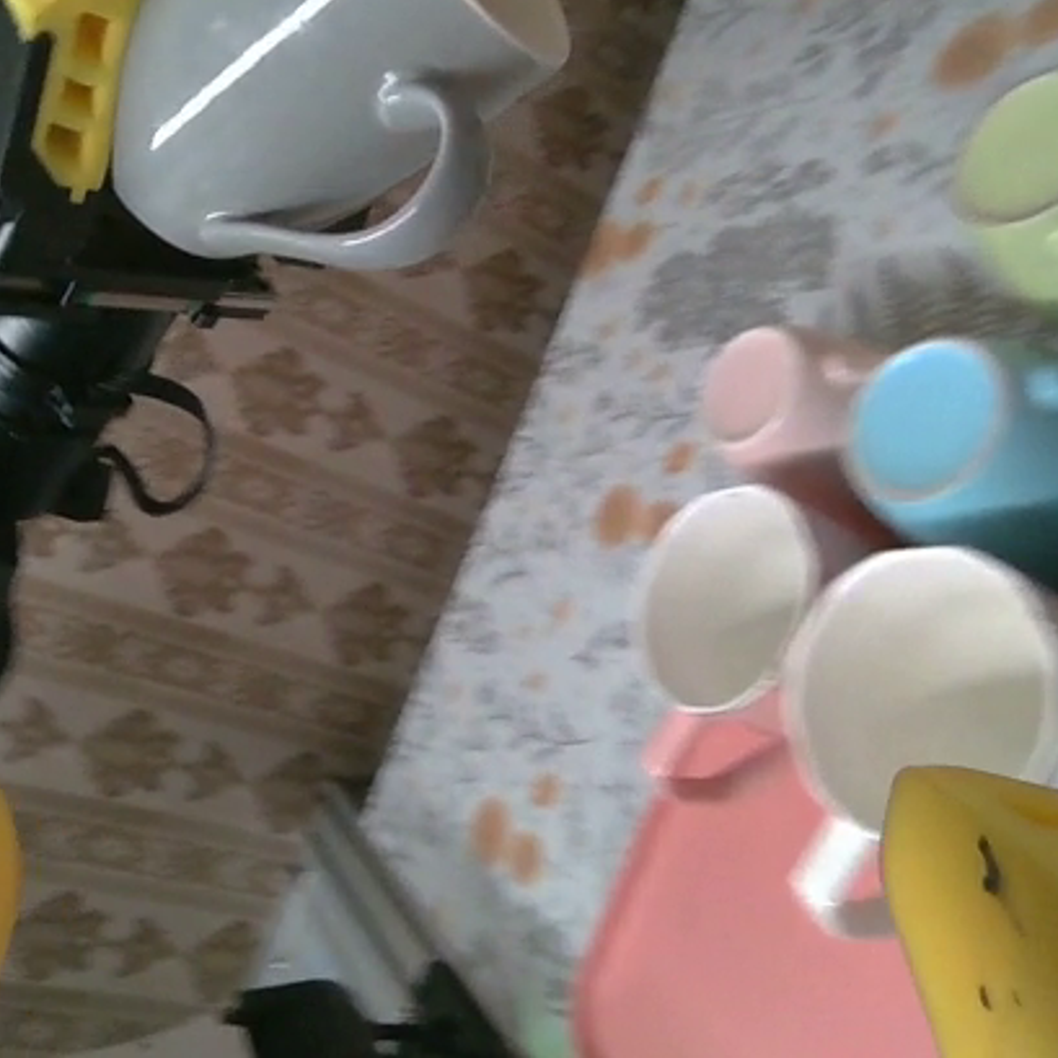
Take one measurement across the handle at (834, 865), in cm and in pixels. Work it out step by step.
Real size ≈ 3.3 cm
Opposite edges: (826, 824), (849, 936)
Size in pixels = √((849 - 826)² + (936 - 824)²) = 114 px
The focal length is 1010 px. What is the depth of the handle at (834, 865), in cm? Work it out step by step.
Depth = focal length · real size / size in pixels = 1010 · 3.3 / 114 = 29.2 cm
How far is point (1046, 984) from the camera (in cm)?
7.2
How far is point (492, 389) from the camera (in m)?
0.810
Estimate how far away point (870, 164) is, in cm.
52.7
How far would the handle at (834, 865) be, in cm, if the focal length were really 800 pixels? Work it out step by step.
Depth = focal length · real size / size in pixels = 800 · 3.3 / 114 = 23.2 cm
